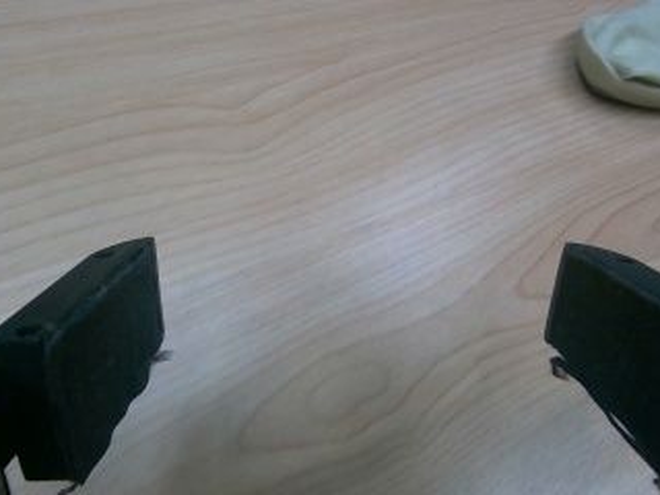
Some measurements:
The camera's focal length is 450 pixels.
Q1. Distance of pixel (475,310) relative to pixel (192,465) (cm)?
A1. roughly 9.2 cm

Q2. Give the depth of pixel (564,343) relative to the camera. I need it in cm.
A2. roughly 9.3 cm

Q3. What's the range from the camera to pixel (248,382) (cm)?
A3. roughly 12.1 cm

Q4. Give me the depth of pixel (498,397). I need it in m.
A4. roughly 0.127 m

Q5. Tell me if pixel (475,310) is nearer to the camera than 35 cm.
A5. yes

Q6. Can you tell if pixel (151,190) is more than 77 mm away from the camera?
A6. yes

